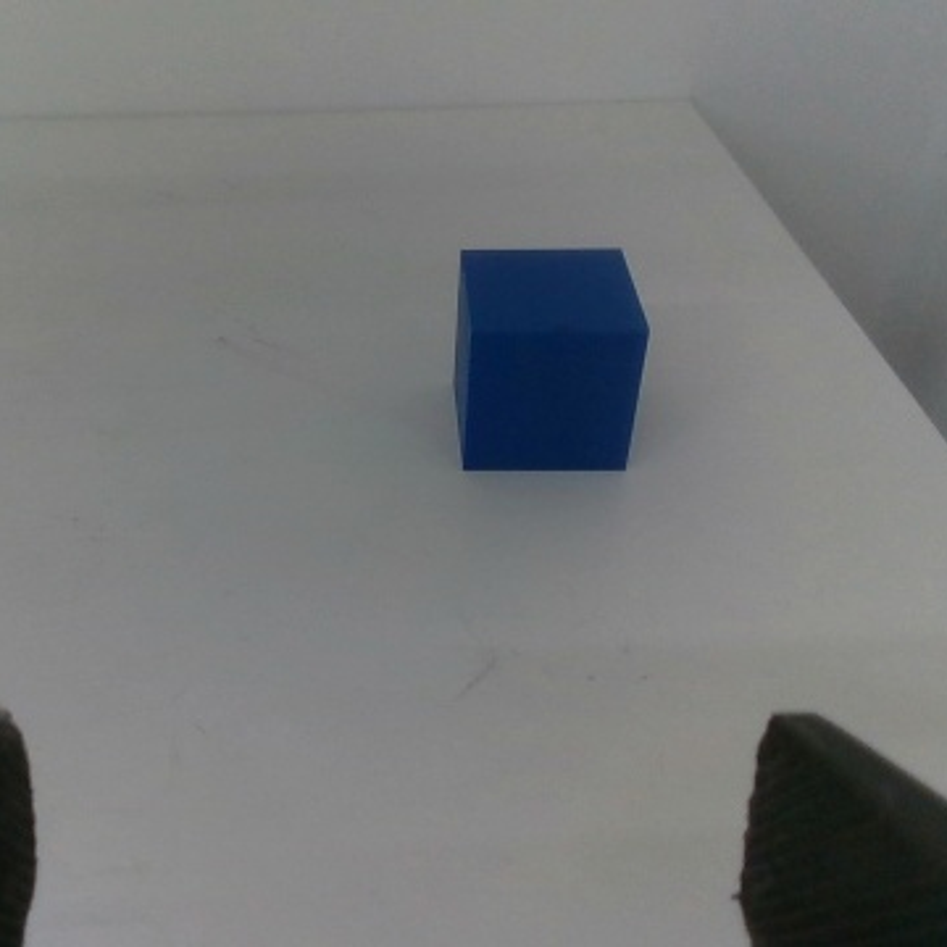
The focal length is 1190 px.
Input: What is the forward (approach-axis) distance from the jaw tips to the blue cube?
Output: 23.5 cm.
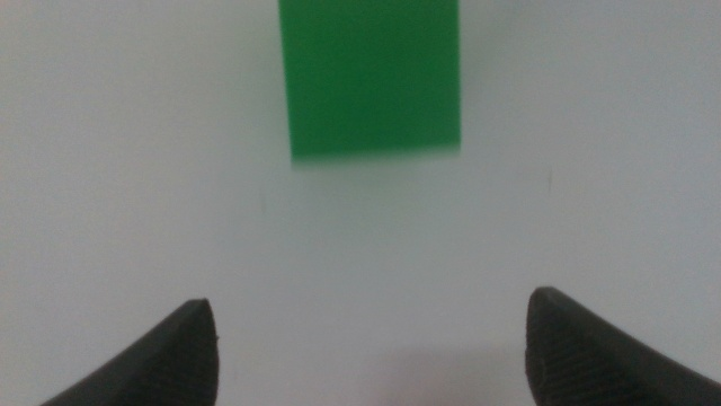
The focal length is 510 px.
Input: What is the forward (approach-axis) distance from the jaw tips to the green cube?
Output: 5.9 cm.
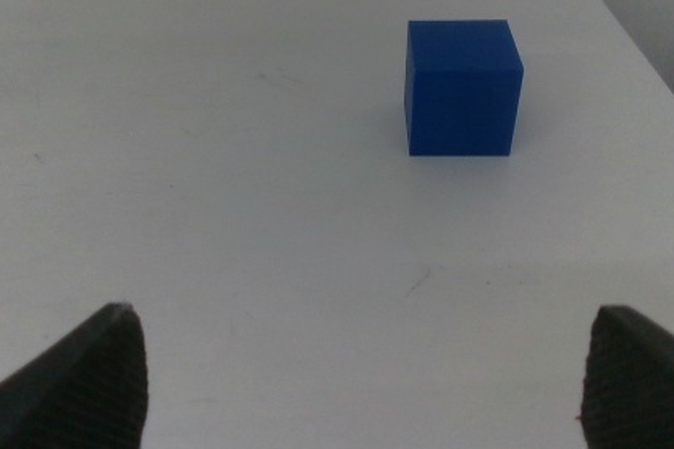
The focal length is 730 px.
Input: What is the forward (approach-axis) distance from the jaw tips to the blue cube?
Output: 23.5 cm.
